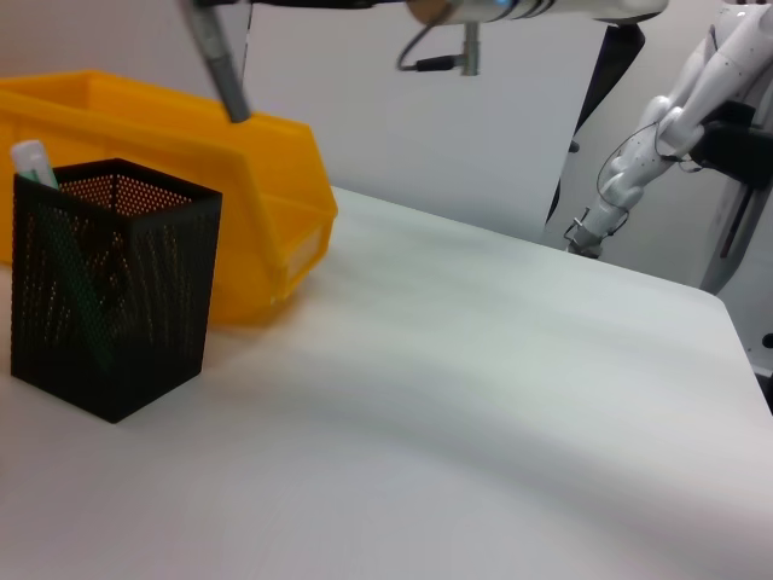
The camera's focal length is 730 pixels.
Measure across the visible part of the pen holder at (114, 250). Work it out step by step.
Actual span: about 14.5 cm
Edges: (108, 420), (119, 160)
Apparent span = sqrt((119 - 108)^2 + (420 - 160)^2) = 260 px
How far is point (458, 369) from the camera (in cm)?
51.1
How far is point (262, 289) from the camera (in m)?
0.48
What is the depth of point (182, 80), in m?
0.78
